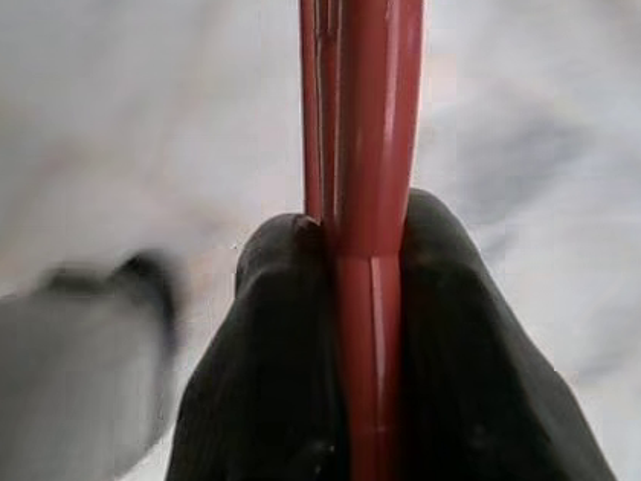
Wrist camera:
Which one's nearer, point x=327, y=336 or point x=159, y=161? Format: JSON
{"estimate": "point x=327, y=336"}
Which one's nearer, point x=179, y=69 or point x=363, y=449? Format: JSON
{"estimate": "point x=363, y=449"}
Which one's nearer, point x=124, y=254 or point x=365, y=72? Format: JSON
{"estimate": "point x=365, y=72"}
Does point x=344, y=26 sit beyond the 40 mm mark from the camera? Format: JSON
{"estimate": true}
